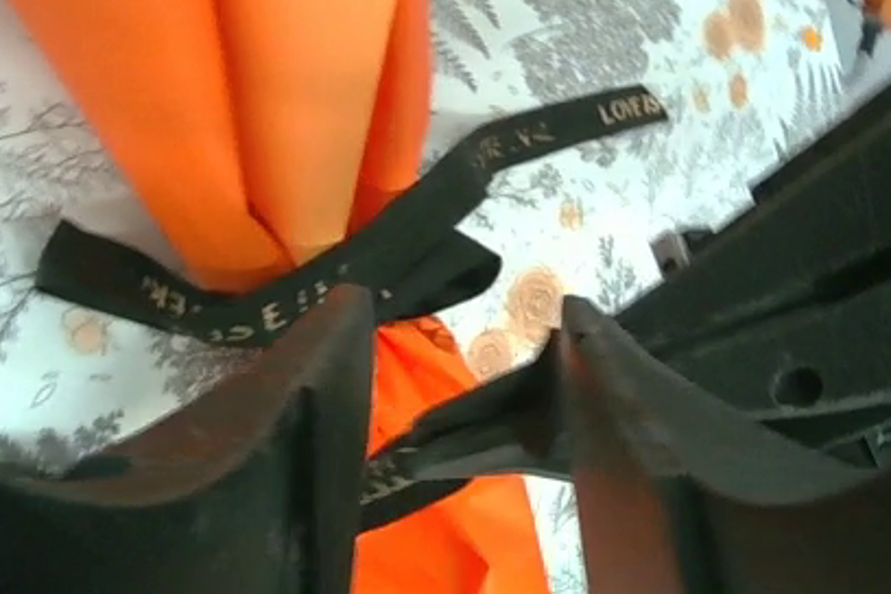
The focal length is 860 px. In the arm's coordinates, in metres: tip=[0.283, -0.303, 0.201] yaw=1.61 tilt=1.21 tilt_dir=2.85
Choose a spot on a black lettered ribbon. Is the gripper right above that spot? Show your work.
Black lettered ribbon: at (409, 254)
Where the gripper would land: (104, 344)
Gap right in the image ≈ 0.079 m
Gap up in the image ≈ 0.032 m
Image right, in the arm's axes = (cos(yaw), sin(yaw)) = (cos(1.61), sin(1.61)) = (-0.039, 0.999)
Image up, in the arm's axes = (-sin(yaw), cos(yaw)) = (-0.999, -0.039)
Move = gap right * image right + gap up * image up = 0.079 * (-0.039, 0.999) + 0.032 * (-0.999, -0.039) = (-0.035, 0.078) m
New position = tip + move = (0.283, -0.303) + (-0.035, 0.078) = (0.248, -0.225) m
Distance to move = sqrt((-0.035)^2 + 0.078^2) = 0.085 m
Lined up (within 0.02 m)? 0.085 >= 0.02, so no
